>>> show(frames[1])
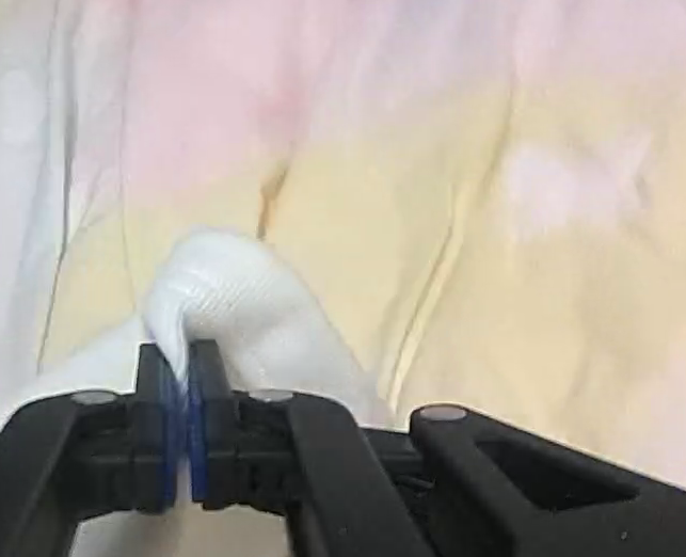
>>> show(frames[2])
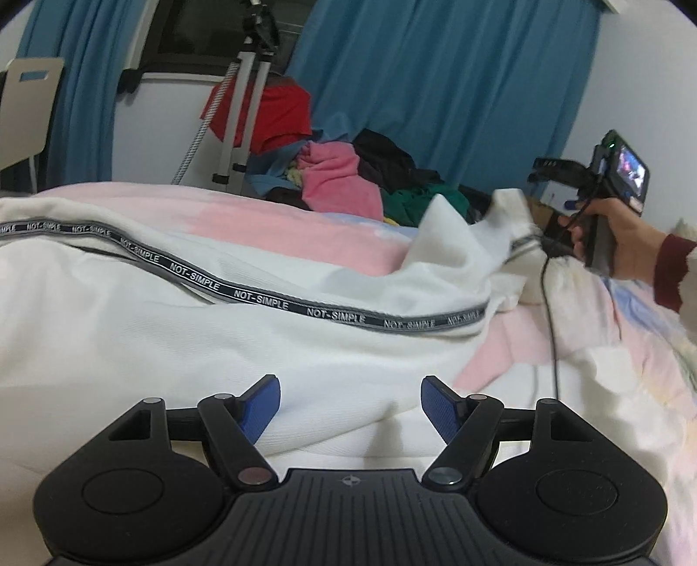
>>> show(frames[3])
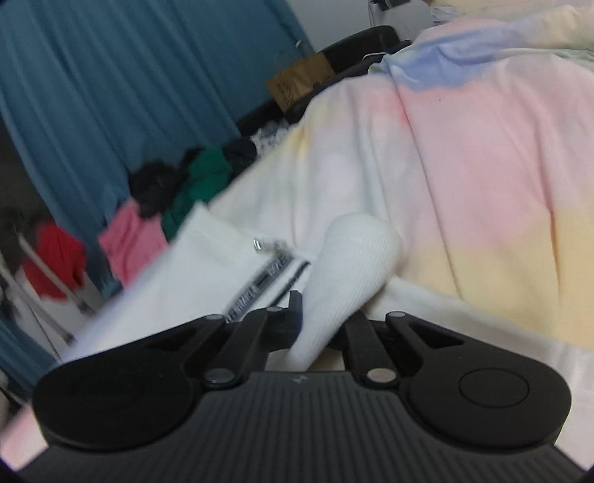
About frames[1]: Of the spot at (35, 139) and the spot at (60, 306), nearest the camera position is the spot at (60, 306).
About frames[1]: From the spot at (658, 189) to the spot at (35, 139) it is 30 cm.
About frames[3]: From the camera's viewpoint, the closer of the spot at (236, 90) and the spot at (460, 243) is the spot at (460, 243).
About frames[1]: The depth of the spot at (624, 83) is 31 cm.
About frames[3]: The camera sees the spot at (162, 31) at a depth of 98 cm.
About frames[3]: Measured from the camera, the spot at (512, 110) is 22 cm away.
